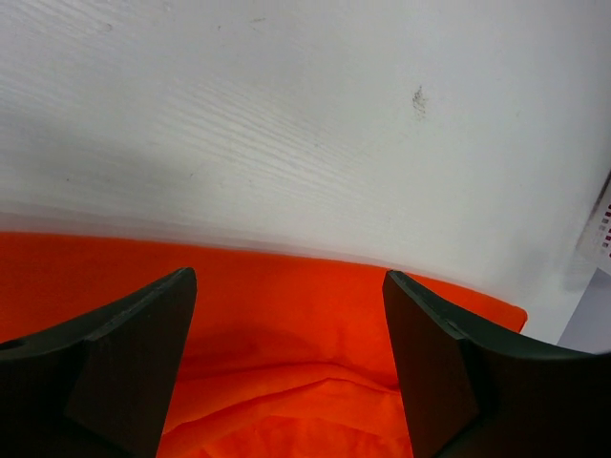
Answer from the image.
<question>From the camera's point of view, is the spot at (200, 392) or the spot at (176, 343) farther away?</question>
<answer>spot at (200, 392)</answer>
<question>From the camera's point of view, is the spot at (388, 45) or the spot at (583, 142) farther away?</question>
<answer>spot at (583, 142)</answer>
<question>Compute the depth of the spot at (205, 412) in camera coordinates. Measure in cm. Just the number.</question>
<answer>23.0</answer>
